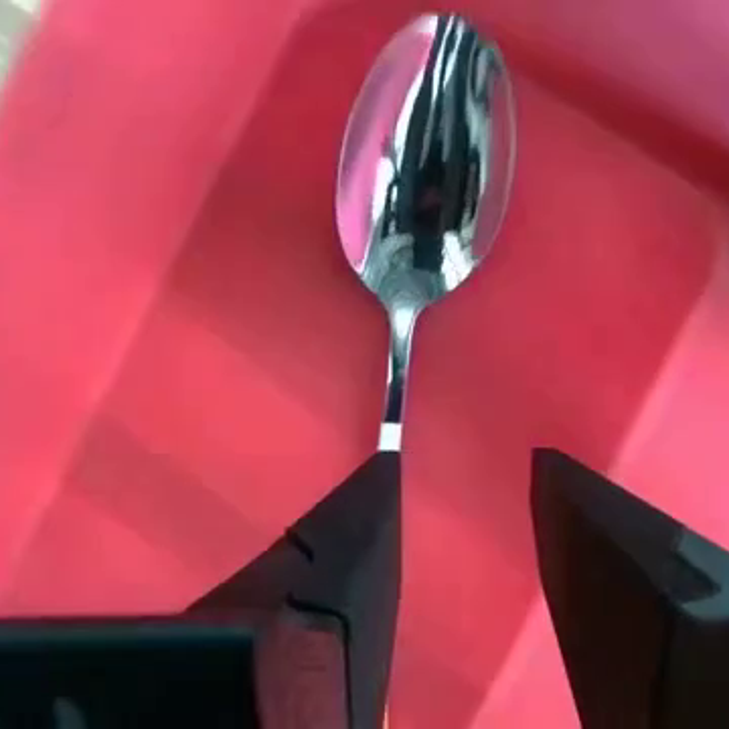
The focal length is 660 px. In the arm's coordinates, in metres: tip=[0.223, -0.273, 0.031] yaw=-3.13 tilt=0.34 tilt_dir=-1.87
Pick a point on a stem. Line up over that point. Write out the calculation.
Stem: at (395, 414)
Where the gripper would land: (436, 440)
Gap right in the image ≈ -0.010 m
Gap up in the image ≈ 0.006 m
Image right, in the arm's axes = (cos(yaw), sin(yaw)) = (cos(-3.13), sin(-3.13)) = (-1.000, -0.012)
Image up, in the arm's axes = (-sin(yaw), cos(yaw)) = (0.012, -1.000)
Move = gap right · image right + gap up · image up = -0.010 · (-1.000, -0.012) + 0.006 · (0.012, -1.000) = (0.010, -0.006) m
Target = tip + move = (0.223, -0.273) + (0.010, -0.006) = (0.233, -0.279) m
Length of the move = √(0.010² + (-0.006)²) = 0.012 m
Already lined up (within 0.02 m)? 0.012 < 0.02, so yes
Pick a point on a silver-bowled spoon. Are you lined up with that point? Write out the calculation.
Silver-bowled spoon: at (424, 150)
Where the gripper would land: (436, 440)
Gap right in the image ≈ -0.005 m
Gap up in the image ≈ 0.060 m
Image right, in the arm's axes = (cos(yaw), sin(yaw)) = (cos(-3.13), sin(-3.13)) = (-1.000, -0.012)
Image up, in the arm's axes = (-sin(yaw), cos(yaw)) = (0.012, -1.000)
Move = gap right · image right + gap up · image up = -0.005 · (-1.000, -0.012) + 0.060 · (0.012, -1.000) = (0.006, -0.060) m
Target = tip + move = (0.223, -0.273) + (0.006, -0.060) = (0.229, -0.333) m
Length of the move = √(0.006² + (-0.060)²) = 0.060 m
Lined up (within 0.02 m)? 0.060 ≥ 0.02, so no
